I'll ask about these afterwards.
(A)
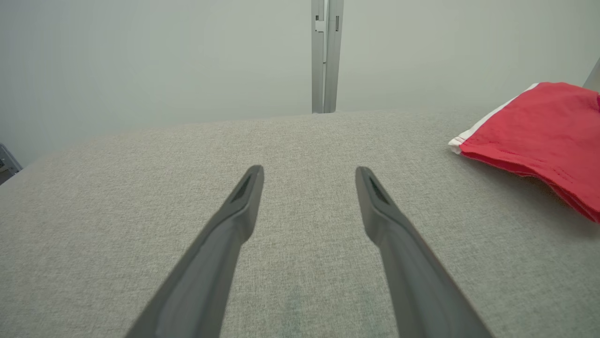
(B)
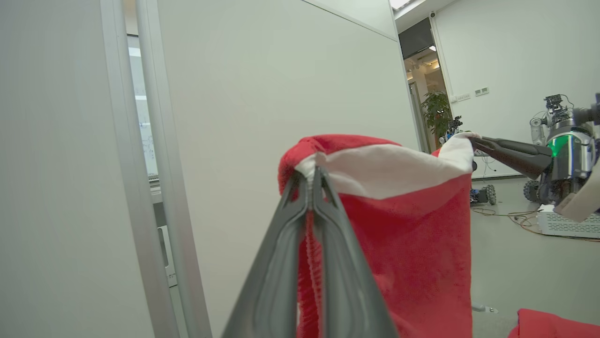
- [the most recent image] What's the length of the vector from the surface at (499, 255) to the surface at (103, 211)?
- 195.6 cm
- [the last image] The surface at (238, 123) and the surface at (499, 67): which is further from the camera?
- the surface at (499, 67)
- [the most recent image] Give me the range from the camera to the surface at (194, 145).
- 42.7 cm
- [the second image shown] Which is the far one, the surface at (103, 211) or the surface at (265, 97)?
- the surface at (265, 97)
